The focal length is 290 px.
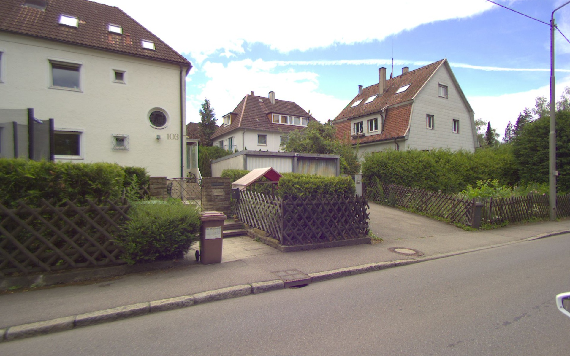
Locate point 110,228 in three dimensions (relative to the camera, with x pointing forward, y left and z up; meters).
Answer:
(5.07, 3.06, -0.81)

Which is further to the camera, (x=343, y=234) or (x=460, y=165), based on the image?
(x=460, y=165)

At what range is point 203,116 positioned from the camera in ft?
140

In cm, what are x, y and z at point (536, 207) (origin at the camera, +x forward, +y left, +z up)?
(1274, -1085, -115)

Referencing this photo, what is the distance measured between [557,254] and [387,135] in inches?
723

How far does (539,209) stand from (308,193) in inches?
477

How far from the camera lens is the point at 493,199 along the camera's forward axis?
34.4ft

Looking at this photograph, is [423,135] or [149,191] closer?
[149,191]

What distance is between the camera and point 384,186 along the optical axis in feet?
49.3

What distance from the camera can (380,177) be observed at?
50.6 feet

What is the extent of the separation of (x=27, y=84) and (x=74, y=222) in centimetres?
1099

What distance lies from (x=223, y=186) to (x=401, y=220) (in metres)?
6.40

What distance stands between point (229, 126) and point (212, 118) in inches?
395

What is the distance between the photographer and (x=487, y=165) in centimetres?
1779

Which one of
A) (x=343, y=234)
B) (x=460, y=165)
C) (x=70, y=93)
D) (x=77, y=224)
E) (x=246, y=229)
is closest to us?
(x=77, y=224)

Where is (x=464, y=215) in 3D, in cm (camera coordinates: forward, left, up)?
(1031, -626, -119)

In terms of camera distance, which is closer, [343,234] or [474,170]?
[343,234]

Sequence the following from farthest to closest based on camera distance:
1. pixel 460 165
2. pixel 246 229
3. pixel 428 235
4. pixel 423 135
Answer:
pixel 423 135
pixel 460 165
pixel 428 235
pixel 246 229

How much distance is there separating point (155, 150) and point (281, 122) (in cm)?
2282

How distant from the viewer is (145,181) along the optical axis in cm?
771

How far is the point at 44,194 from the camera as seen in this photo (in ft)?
15.1

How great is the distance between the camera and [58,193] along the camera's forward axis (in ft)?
15.1

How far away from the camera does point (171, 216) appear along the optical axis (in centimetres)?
497
